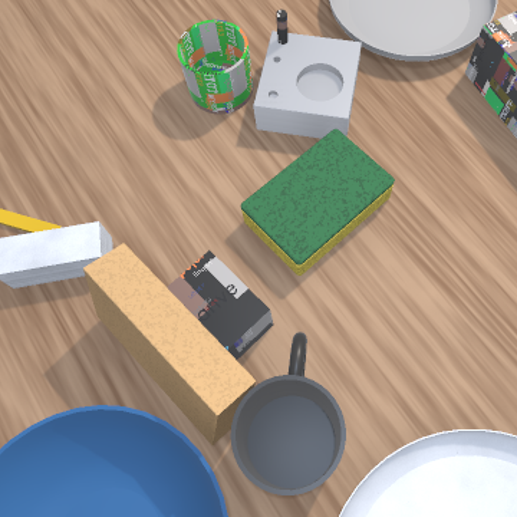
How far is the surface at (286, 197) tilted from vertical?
90 deg

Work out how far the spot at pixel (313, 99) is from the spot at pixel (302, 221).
13 cm

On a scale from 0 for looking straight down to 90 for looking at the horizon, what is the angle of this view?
23 deg

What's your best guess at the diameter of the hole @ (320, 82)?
4 cm

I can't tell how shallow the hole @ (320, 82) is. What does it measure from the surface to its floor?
1 cm

